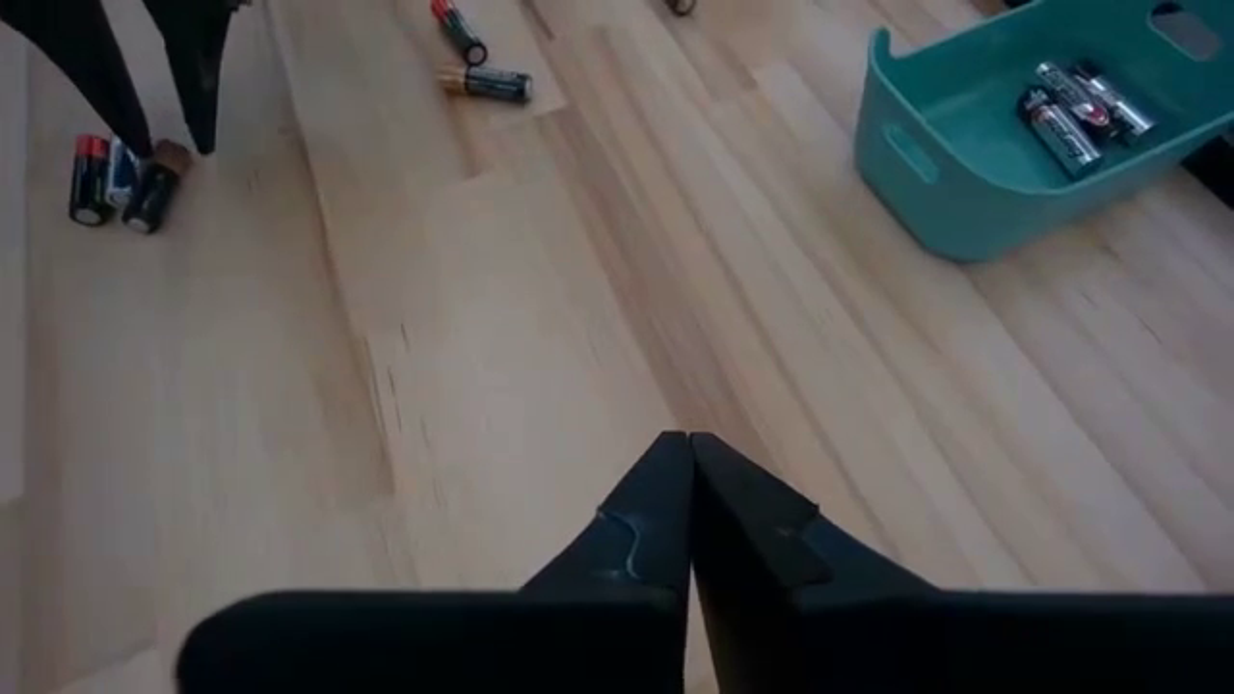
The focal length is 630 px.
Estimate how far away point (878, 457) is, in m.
0.239
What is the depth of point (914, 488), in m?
0.233
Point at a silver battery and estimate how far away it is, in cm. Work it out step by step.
Location: (1073, 97)
Opposite edges: (1040, 64), (1110, 133)
Apparent span = sqrt((1110 - 1040)^2 + (133 - 64)^2) = 98 px
True span: about 4.8 cm
Distance from the camera = focal length * true span / apparent span = 630 * 4.8 / 98 = 30.9 cm
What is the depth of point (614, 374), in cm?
25.8
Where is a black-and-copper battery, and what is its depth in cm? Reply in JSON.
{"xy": [504, 85], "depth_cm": 32.3}
